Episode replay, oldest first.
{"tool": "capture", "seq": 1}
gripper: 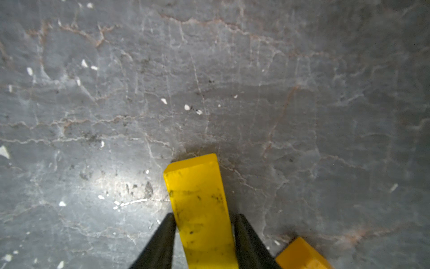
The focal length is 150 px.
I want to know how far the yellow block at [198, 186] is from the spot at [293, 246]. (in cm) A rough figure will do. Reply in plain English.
They're about 8 centimeters apart.

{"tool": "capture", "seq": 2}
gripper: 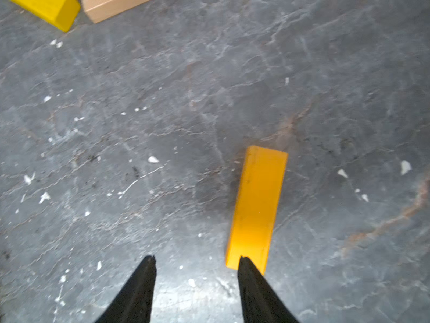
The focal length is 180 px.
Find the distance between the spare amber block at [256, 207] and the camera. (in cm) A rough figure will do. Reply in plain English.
It's roughly 14 centimeters from the lens.

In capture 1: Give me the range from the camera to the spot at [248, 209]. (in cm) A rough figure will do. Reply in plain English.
I'd say 10 centimeters.

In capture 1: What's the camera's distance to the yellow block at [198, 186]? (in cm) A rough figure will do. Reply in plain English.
Approximately 8 centimeters.

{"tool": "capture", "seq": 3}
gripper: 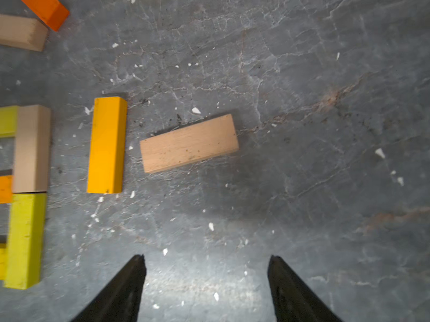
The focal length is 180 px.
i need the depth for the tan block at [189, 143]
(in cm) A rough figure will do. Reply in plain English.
Maybe 17 centimeters.

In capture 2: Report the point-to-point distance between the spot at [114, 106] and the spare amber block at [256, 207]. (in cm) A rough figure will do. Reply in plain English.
Around 15 centimeters.

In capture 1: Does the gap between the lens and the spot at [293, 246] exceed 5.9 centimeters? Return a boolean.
True

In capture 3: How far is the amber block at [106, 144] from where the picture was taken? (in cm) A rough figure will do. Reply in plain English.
Somewhere near 18 centimeters.

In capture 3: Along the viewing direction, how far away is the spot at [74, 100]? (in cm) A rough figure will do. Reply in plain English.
Somewhere near 21 centimeters.

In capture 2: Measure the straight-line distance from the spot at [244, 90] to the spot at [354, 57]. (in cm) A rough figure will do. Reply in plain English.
It's about 10 centimeters.

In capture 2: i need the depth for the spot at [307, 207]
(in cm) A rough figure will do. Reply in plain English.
16 centimeters or so.

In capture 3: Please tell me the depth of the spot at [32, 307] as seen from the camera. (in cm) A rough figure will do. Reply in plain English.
Depth: 19 centimeters.

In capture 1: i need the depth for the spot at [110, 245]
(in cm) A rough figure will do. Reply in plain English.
Estimated at 10 centimeters.

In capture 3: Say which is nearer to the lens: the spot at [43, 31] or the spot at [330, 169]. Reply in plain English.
The spot at [330, 169] is closest.

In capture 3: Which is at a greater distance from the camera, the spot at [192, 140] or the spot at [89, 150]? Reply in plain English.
It would be the spot at [89, 150].

